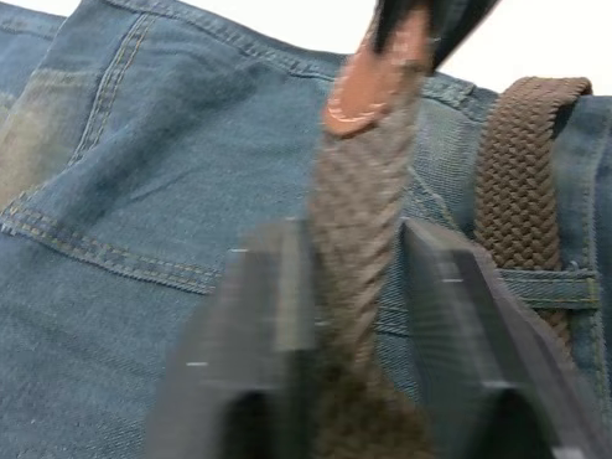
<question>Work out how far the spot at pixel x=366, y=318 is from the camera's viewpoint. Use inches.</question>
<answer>Somewhere near 3.3 inches.</answer>
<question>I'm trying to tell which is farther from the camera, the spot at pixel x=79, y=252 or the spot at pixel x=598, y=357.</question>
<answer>The spot at pixel x=79, y=252.</answer>
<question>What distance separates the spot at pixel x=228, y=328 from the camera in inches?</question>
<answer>2.5 inches.</answer>
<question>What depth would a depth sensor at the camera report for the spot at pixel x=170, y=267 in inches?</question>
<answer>The depth is 8.1 inches.</answer>
